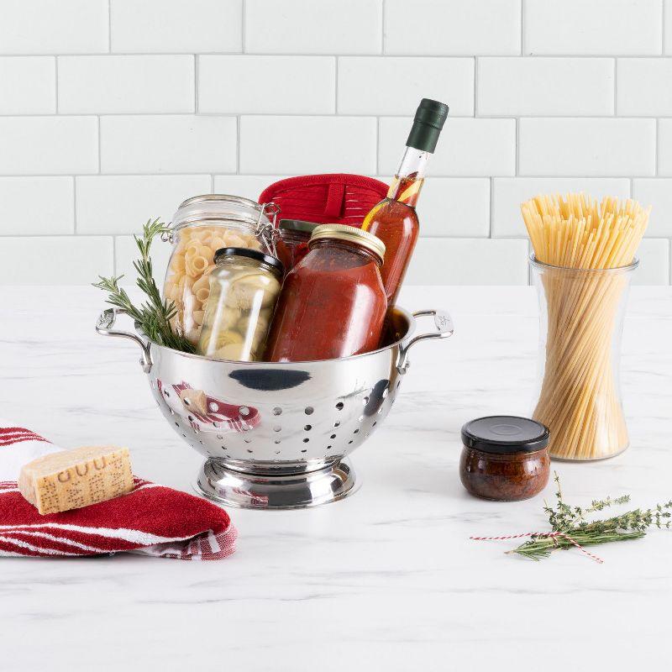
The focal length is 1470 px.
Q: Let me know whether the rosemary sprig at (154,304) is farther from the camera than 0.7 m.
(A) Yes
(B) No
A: (A)
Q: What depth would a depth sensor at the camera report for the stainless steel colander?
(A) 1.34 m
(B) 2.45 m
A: (A)
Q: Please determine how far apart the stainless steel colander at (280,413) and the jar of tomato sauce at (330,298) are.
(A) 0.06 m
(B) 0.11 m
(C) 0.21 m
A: (B)
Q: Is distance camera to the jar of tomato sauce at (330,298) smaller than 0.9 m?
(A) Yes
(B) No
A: (B)
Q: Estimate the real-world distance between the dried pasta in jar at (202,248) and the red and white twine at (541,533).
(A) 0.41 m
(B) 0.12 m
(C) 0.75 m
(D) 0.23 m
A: (A)
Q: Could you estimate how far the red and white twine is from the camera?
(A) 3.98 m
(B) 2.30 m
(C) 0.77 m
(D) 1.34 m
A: (D)
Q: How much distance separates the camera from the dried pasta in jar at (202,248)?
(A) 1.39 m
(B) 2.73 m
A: (A)
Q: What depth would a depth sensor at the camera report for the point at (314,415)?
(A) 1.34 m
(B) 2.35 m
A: (A)
